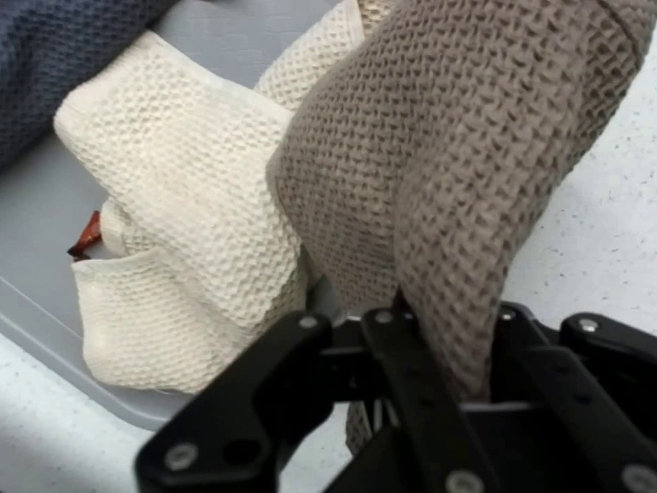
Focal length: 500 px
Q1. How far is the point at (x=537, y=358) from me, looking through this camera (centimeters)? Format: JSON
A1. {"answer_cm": 10.2}

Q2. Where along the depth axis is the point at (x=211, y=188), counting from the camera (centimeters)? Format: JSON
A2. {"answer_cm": 24.6}

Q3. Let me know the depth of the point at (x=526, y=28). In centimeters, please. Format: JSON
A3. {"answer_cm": 11.0}

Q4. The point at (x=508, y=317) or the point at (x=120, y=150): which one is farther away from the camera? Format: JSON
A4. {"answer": "point at (x=120, y=150)"}

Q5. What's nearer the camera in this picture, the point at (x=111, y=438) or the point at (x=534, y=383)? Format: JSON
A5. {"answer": "point at (x=534, y=383)"}

